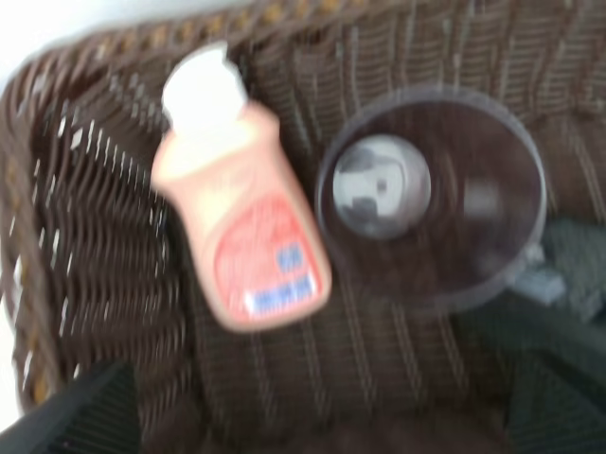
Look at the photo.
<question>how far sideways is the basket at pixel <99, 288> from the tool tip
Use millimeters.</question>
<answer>80 to the left</answer>
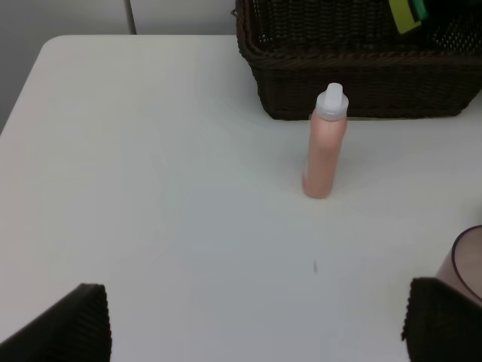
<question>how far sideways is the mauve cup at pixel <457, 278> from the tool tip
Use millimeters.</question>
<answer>132 to the right</answer>
